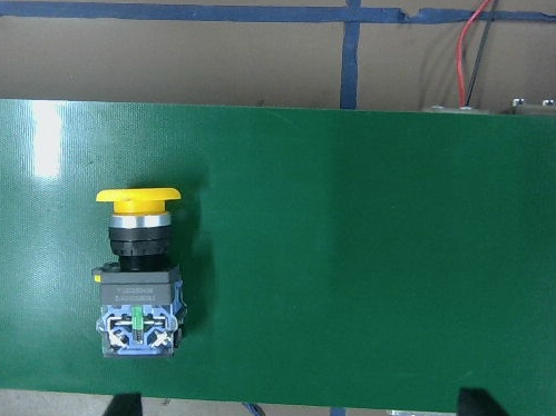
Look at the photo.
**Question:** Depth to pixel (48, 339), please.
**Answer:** approx. 26.2 centimetres

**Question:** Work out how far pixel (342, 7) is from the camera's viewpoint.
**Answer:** approx. 33.3 centimetres

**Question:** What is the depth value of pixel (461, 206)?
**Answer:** approx. 26.4 centimetres

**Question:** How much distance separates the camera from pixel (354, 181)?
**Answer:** approx. 26.4 centimetres

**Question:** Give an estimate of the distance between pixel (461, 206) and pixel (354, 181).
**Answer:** approx. 5.5 centimetres

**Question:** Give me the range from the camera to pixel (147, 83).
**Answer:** approx. 33.3 centimetres

